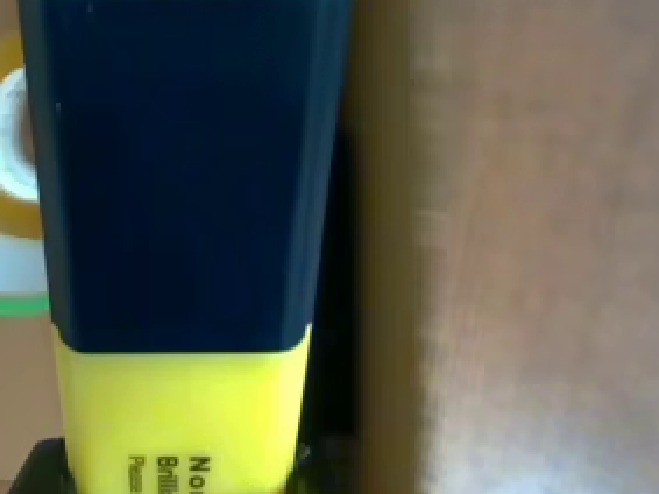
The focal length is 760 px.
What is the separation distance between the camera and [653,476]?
0.276m

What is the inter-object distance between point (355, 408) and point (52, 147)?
185mm

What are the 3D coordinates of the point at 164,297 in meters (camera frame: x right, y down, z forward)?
(-0.015, 0.005, 0.069)

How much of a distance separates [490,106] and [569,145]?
2.6 cm

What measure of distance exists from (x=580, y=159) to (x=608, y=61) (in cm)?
2.8

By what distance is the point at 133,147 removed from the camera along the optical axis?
0.201ft

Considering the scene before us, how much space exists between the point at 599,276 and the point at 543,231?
0.023 m

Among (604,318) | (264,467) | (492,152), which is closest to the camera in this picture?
(264,467)

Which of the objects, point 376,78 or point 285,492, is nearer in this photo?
point 285,492

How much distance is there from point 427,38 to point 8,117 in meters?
0.119

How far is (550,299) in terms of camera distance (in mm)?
247

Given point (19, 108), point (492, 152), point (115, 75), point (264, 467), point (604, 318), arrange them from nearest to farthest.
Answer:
point (115, 75)
point (264, 467)
point (19, 108)
point (492, 152)
point (604, 318)

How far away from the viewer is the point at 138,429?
75 millimetres

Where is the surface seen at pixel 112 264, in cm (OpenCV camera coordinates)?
(-1.9, 0.2, 6.6)

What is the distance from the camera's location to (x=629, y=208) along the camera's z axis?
0.785ft

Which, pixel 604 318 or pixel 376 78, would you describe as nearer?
pixel 376 78

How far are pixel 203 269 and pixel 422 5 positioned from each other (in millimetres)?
161

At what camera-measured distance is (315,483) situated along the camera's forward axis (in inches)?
3.20

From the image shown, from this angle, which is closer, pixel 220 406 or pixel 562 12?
pixel 220 406

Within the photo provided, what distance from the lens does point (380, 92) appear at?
0.712 feet

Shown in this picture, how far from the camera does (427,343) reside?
248 mm

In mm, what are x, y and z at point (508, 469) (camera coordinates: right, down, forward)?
(57, 73, 269)

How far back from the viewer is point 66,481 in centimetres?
7.8
